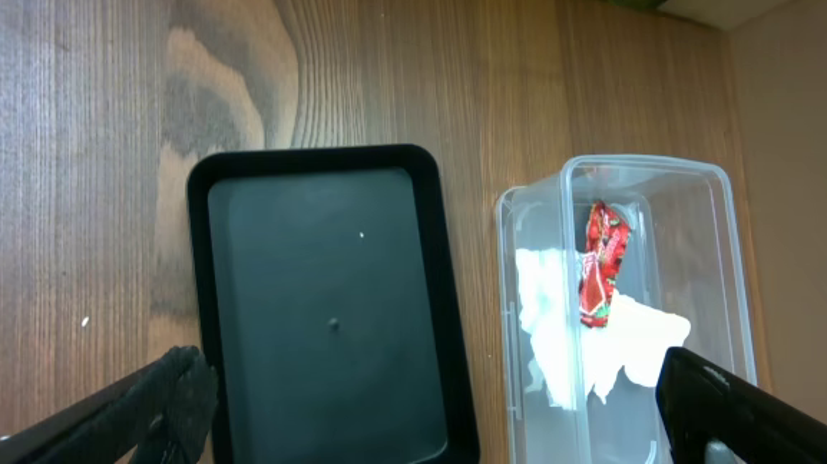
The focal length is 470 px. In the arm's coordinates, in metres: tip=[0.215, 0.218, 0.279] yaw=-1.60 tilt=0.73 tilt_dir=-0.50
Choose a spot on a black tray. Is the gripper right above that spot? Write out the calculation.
Black tray: at (318, 235)
Spot straight below the gripper: (292, 311)
Error right in the image ≈ 0.017 m
Error up in the image ≈ 0.061 m
Image right, in the arm's axes = (cos(yaw), sin(yaw)) = (cos(-1.60), sin(-1.60)) = (-0.029, -1.000)
Image up, in the arm's axes = (-sin(yaw), cos(yaw)) = (1.000, -0.029)
Move = error right × image right + error up × image up = 0.017 × (-0.029, -1.000) + 0.061 × (1.000, -0.029) = (0.061, -0.019) m
Goal = tip + move = (0.215, 0.218) + (0.061, -0.019) = (0.276, 0.199) m
Distance to move = √(0.061² + (-0.019)²) = 0.064 m
Lined up (within 0.02 m)? 0.064 ≥ 0.02, so no
